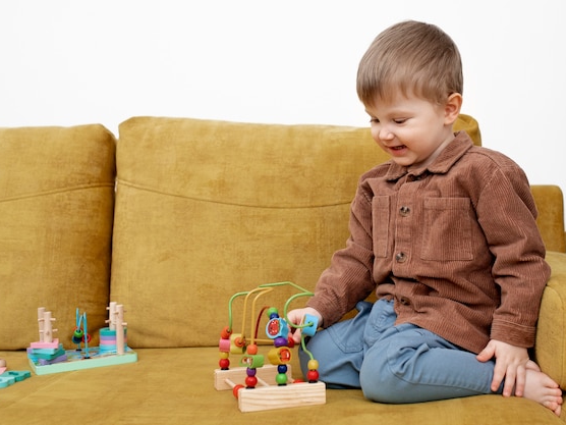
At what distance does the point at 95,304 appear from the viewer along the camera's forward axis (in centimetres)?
179

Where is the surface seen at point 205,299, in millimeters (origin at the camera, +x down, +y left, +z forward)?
(201, 181, 1732)

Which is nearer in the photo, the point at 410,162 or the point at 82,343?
the point at 410,162

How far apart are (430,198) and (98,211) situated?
845mm

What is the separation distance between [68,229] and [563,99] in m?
1.44

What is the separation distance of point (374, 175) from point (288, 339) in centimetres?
44

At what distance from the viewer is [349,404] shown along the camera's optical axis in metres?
1.28

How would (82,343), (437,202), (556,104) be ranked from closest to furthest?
(437,202) < (82,343) < (556,104)

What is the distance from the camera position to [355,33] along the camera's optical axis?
7.30ft

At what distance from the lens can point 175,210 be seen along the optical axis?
5.85 feet

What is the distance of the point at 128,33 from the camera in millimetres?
2271

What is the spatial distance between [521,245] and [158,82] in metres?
1.33

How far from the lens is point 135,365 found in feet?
5.19

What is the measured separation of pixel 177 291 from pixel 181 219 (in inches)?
6.8

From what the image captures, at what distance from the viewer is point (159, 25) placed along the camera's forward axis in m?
2.26

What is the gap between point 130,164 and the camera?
6.04ft

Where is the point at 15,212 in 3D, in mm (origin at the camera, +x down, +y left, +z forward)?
(0, 643, 1800)

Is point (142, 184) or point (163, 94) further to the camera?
point (163, 94)

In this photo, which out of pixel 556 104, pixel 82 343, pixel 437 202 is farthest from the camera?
pixel 556 104

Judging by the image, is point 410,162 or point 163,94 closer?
point 410,162

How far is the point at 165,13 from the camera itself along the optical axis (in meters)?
2.26

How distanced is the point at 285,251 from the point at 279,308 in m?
0.13

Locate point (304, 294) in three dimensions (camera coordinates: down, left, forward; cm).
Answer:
(16, -4, 144)
